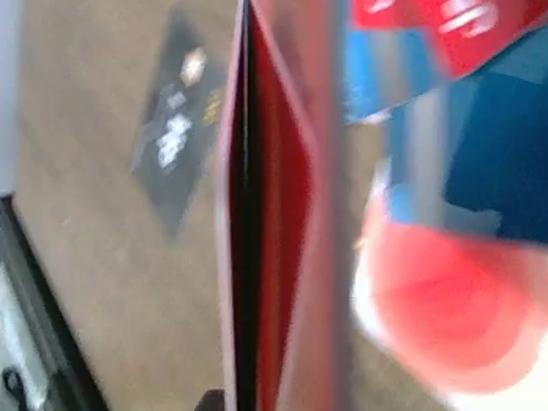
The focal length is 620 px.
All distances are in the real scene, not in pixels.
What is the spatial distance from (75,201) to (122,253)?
76 millimetres

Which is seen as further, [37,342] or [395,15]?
[37,342]

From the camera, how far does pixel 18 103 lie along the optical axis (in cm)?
45.7

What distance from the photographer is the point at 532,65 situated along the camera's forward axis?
120 millimetres

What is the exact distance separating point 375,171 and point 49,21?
0.942 ft

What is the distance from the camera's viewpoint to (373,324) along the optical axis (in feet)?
0.545

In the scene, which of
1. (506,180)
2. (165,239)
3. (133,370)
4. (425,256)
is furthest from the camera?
(133,370)

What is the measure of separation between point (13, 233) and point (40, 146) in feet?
0.466

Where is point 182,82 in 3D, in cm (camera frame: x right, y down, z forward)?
(-3.6, -4.8, 23.8)

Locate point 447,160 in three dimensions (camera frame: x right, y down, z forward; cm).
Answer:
(3.8, -1.0, 13.9)

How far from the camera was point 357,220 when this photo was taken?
166 mm

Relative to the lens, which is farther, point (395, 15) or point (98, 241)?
point (98, 241)

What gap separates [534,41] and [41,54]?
1.129 feet

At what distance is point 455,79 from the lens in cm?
13.5

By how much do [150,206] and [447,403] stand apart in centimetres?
16.7

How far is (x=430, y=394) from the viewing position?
15.2 cm

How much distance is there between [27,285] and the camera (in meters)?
0.501

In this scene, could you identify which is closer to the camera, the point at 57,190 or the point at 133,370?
the point at 133,370

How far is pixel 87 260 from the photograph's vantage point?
1.185 feet

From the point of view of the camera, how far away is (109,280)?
33.4cm

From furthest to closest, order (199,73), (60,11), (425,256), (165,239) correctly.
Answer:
(60,11)
(165,239)
(199,73)
(425,256)

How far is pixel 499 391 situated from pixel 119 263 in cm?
22.3

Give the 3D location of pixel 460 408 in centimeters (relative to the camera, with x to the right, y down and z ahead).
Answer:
(4.3, 4.7, 14.6)
